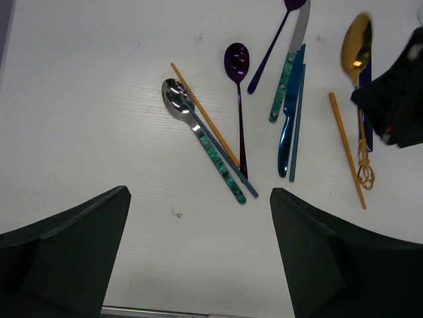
Sideways distance, fingertips to the teal patterned handle at 177,96? I need it in m. Round it.
Answer: left 0.04
How much farther forward along the gripper's axis is the teal patterned handle at 177,96 than the fingertips? I need it in m. Round it. Digits only.
Answer: 0.22
